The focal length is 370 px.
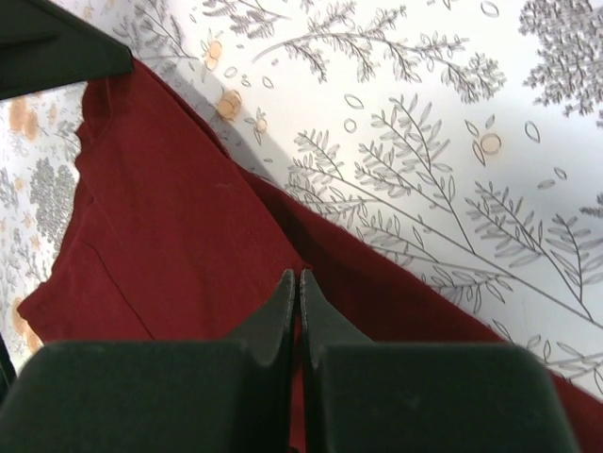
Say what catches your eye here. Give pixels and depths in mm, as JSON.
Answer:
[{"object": "maroon shirt", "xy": [171, 236], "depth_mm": 226}]

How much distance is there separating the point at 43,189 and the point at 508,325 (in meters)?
0.407

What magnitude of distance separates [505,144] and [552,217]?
0.103 ft

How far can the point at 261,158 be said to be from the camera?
205mm

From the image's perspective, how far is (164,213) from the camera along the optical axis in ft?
0.751

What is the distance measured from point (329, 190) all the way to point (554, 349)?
11.1cm

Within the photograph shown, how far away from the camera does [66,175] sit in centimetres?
33.4

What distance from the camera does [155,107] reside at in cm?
23.0

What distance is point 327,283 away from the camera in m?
0.177

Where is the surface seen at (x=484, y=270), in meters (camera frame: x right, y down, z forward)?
(0.071, 0.015, 0.143)

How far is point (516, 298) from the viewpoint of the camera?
0.448 ft

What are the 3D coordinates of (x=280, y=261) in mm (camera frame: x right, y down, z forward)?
(-10, 15, 175)

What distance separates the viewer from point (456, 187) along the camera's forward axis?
14.8 centimetres

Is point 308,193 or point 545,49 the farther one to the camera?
point 308,193

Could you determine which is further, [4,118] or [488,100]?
[4,118]

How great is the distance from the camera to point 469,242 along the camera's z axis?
14.6 cm

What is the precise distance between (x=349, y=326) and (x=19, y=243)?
1.448ft

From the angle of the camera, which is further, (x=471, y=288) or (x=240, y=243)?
(x=240, y=243)
